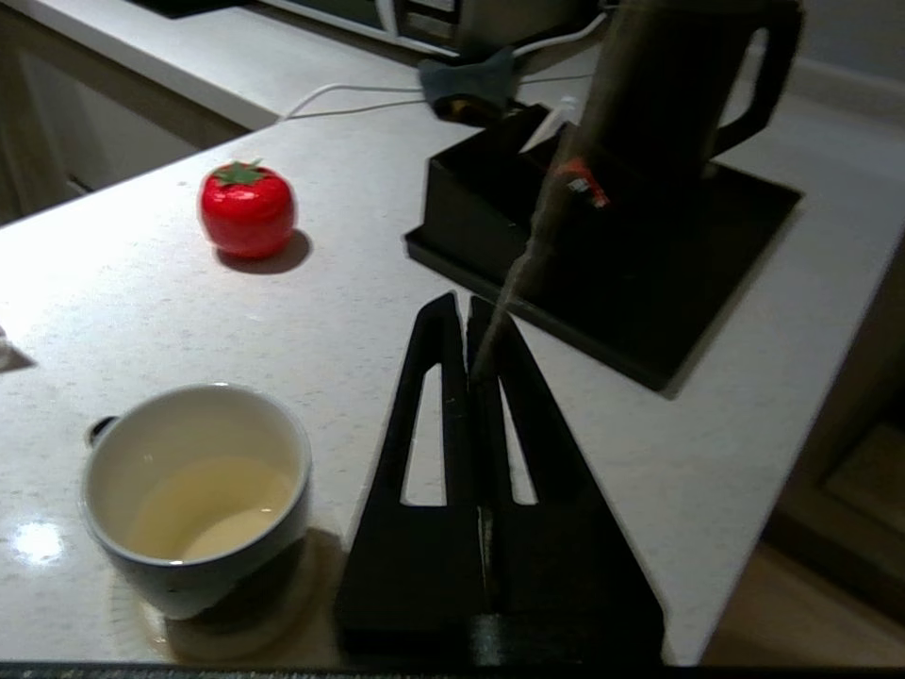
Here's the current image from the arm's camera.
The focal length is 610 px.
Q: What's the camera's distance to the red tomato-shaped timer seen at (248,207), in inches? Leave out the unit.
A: 18.4
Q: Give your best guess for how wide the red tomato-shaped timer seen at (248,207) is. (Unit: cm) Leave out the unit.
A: 7.3
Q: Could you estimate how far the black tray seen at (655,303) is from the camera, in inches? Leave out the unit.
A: 19.2
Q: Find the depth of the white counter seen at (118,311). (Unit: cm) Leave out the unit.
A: 45.4
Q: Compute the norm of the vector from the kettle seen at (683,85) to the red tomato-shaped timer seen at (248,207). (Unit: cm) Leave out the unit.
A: 37.1
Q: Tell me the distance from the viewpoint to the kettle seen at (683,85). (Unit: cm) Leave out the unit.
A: 50.7
